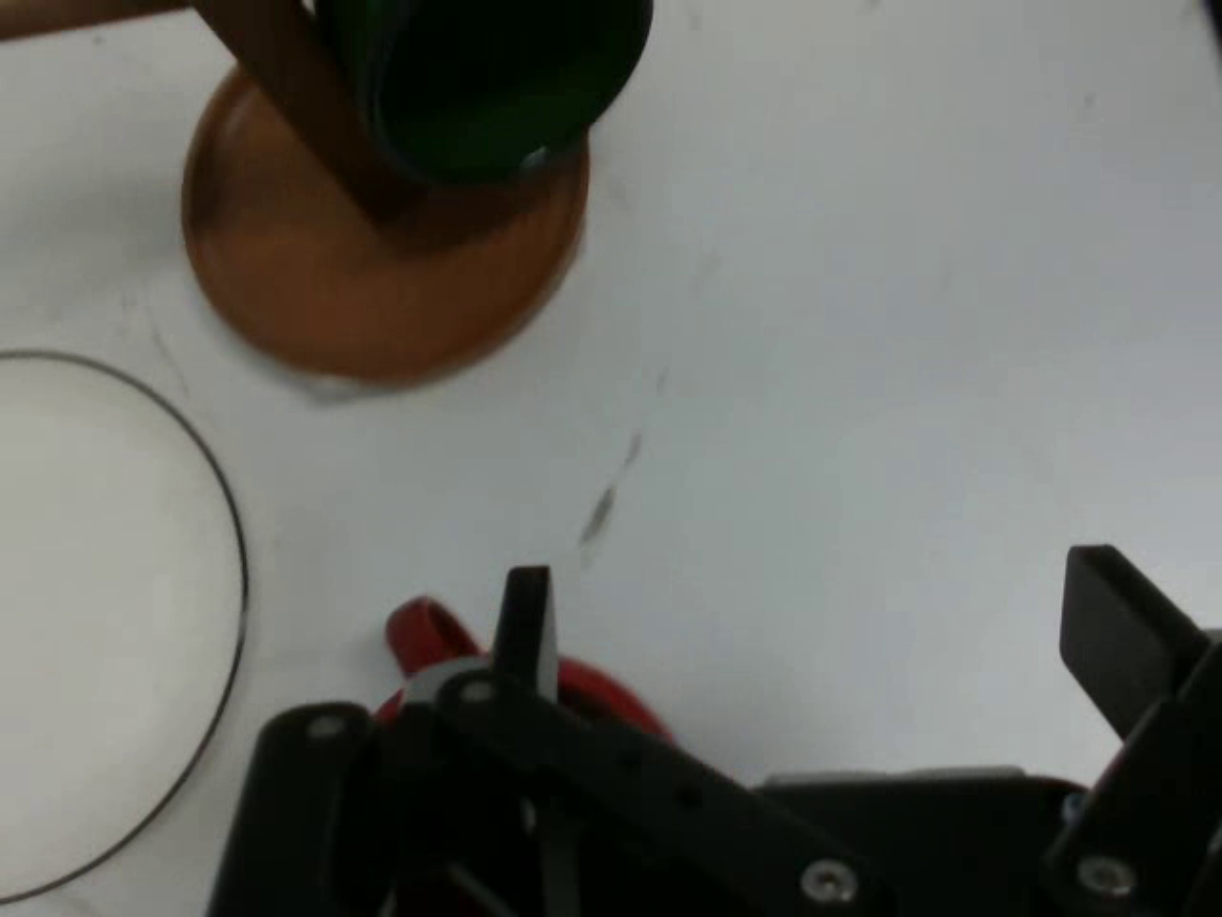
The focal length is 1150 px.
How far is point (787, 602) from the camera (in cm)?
37.2
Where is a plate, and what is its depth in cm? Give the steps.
Position in the image: (96, 631)
Opposite edges: (123, 375), (123, 843)
Apparent size = 843 - 375 = 468 px
Physical size ≈ 16.2 cm
Depth = focal length × physical size / apparent size = 1150 × 16.2 / 468 = 39.8 cm
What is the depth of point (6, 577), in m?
0.405
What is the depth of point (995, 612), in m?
0.365
